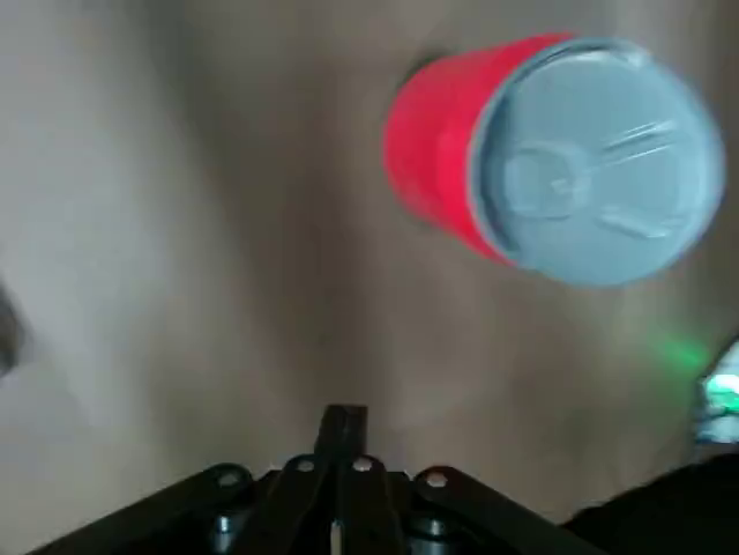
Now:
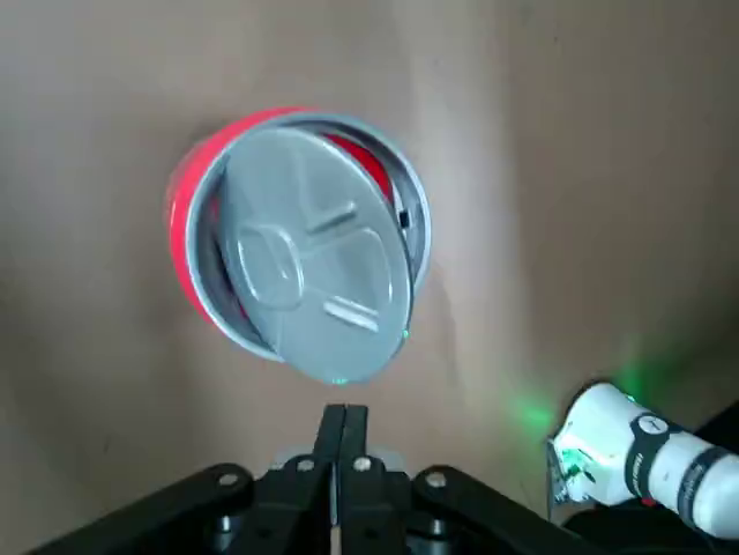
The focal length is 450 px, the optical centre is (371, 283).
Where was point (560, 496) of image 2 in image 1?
[701, 436]
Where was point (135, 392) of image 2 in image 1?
[343, 298]
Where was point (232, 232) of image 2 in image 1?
[502, 152]
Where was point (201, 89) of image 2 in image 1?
[421, 22]
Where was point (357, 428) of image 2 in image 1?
on the gripper
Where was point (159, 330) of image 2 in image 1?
[366, 245]
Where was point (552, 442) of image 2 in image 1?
[701, 382]
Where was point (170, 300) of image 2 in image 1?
[377, 219]
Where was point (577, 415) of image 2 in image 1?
[734, 361]
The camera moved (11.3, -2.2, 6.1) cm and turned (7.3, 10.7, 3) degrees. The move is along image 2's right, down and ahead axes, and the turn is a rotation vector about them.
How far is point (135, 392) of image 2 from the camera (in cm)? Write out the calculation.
Match in image 1: (343, 298)
Lens distortion: small
Corrected for the turn = (343, 298) rotated by (-7.3, -10.7, -3) degrees = (258, 361)
Disparity in x = 258 - 135 = 123 px
Pixels from centre = 258 - 371 = -113 px
Depth = (focal length × move right - pixels from centre × move ahead) / disparity = (450 × 11.3 - (-113) × 6.1) / 123 = (5085 - (-689.3)) / 123 = 5774.3 / 123 = 46.9 cm
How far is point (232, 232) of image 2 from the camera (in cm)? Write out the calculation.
Match in image 1: (502, 152)
Lens distortion: small
Corrected for the turn = (502, 152) rotated by (-7.3, -10.7, -3) degrees = (407, 212)
Disparity in x = 407 - 232 = 175 px
Pixels from centre = 407 - 371 = 36 px
Depth = (focal length × move right - pixels from centre × move ahead) / disparity = (450 × 11.3 - 36 × 6.1) / 175 = (5085 - 219.6) / 175 = 4865.4 / 175 = 27.8 cm
